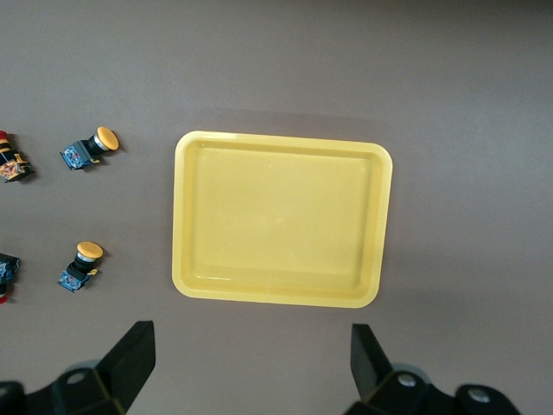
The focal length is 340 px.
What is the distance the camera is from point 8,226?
0.56 m

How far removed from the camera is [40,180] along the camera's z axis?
21.42 inches

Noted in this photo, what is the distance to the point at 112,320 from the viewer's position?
1.889 ft

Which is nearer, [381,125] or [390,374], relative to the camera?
[390,374]

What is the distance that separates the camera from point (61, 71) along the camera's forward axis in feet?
1.71

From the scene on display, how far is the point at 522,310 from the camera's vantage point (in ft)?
1.86

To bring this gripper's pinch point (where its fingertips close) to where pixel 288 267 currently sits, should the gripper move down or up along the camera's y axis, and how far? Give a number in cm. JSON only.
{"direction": "down", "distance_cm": 3.8}

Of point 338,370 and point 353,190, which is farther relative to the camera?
point 338,370

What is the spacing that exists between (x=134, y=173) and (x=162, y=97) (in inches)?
5.13

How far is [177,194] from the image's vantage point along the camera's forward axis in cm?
51.6

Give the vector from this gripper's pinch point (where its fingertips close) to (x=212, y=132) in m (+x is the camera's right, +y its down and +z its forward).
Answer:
(-0.088, -0.175, 0.341)

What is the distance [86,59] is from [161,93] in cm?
12.7

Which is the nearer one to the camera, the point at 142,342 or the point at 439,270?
the point at 142,342

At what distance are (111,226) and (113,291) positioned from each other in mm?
115

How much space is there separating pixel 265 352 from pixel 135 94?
0.48 meters

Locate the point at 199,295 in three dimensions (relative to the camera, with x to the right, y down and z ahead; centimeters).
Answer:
(-12.9, 14.0, 54.1)

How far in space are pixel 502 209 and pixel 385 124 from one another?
9.49 inches

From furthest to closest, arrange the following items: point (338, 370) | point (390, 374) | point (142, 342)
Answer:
point (338, 370), point (142, 342), point (390, 374)

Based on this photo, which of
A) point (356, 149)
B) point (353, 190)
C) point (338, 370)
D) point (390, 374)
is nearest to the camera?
point (390, 374)

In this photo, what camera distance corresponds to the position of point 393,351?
57.8cm

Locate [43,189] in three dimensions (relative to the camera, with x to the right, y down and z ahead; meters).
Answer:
(-0.388, -0.031, 0.546)

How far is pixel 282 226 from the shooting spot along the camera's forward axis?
1.807ft

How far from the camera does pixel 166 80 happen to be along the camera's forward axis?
52.2 cm

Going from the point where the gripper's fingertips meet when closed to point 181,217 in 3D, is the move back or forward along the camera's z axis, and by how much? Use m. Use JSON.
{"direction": "forward", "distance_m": 0.357}

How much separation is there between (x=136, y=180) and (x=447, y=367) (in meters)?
0.62

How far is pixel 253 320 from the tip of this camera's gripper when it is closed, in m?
0.43

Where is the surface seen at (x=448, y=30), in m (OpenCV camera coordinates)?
(0.261, -0.274, 0.510)
